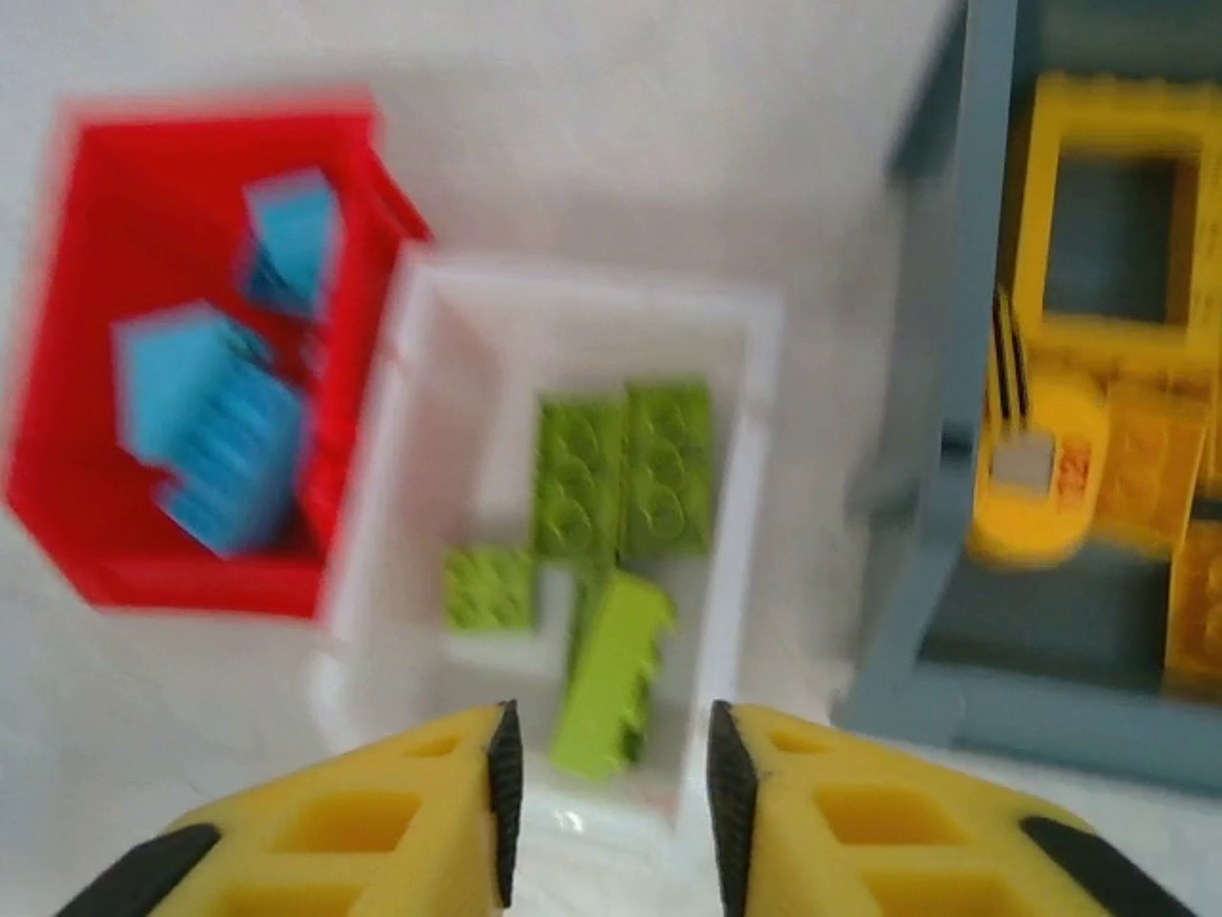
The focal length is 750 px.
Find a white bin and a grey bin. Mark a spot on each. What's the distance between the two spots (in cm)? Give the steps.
White bin: pixel (485, 335), depth ≈ 28.0 cm
Grey bin: pixel (1066, 625), depth ≈ 26.0 cm
Gap in the image plane ≈ 23.1 cm
Depth gap = 28.0 − 26.0 = 2.0 cm
Straight-line distance = √(gap in the image plane² + depth gap²) = √(23.1² + 2.0²) = 23.2 cm
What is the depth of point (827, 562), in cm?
27.8
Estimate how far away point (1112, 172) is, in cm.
28.1
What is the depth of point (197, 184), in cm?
28.7
